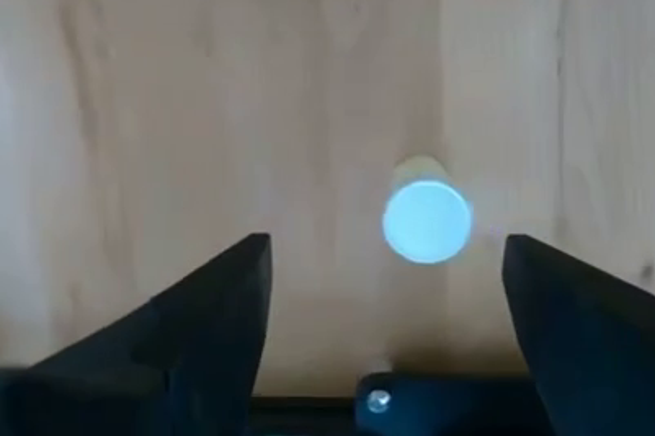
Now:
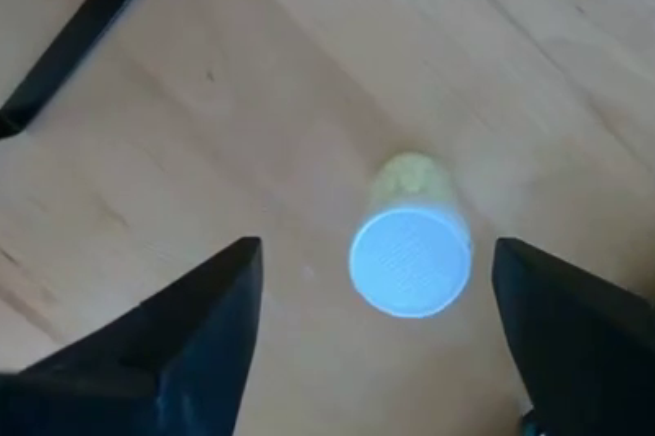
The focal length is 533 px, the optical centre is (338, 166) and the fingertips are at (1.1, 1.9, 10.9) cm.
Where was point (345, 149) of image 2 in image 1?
[398, 129]
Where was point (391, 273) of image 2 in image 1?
[412, 222]
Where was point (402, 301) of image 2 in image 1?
[407, 242]
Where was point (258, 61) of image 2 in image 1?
[396, 29]
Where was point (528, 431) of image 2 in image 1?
[364, 386]
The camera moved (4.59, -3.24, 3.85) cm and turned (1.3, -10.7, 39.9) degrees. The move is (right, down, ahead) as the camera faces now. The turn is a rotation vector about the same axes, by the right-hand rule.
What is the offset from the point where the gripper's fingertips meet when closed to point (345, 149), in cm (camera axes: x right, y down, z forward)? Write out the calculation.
Match in image 1: (398, 129)
Lens distortion: small
Corrected for the turn = (398, 129) rotated by (-1.3, 10.7, -39.9) degrees = (458, 74)
Parallax in x = 458 - 345 = 113 px
Pixels from centre = 458 - 338 = 120 px
Depth = (focal length · move right - pixels from centre · move ahead) / parallax = (533 · 4.59 - 120 · 3.85) / 113 = (2446.47 - 462) / 113 = 1984.47 / 113 = 17.6 cm
Right of the camera = (x - centre x) · depth / focal length = (345 - 338) · 17.6 / 533 = 0.2 cm
Down from the camera = (y - centre y) · depth / focal length = (149 - 166) · 17.6 / 533 = -0.6 cm
From the fingertips = (right, down, depth) - fingertips = (0.2, -0.6, 17.6) - (1.1, 1.9, 10.9) = (-0.9, -2.5, 6.7) cm
Between the fingers? no
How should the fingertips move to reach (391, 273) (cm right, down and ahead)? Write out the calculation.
Match in image 1: (412, 222)
Lens distortion: small
Corrected for the turn = (412, 222) rotated by (-1.3, 10.7, -39.9) degrees = (534, 138)
Parallax in x = 534 - 391 = 143 px
Pixels from centre = 534 - 338 = 196 px
Depth = (focal length · move right - pixels from centre · move ahead) / parallax = (533 · 4.59 - 196 · 3.85) / 143 = (2446.47 - 754.6) / 143 = 1691.87 / 143 = 11.8 cm
Right of the camera = (x - centre x) · depth / focal length = (391 - 338) · 11.8 / 533 = 1.2 cm
Down from the camera = (y - centre y) · depth / focal length = (273 - 166) · 11.8 / 533 = 2.4 cm
From the fingertips = (right, down, depth) - fingertips = (1.2, 2.4, 11.8) - (1.1, 1.9, 10.9) = (0.1, 0.5, 0.9) cm
Between the fingers? maybe
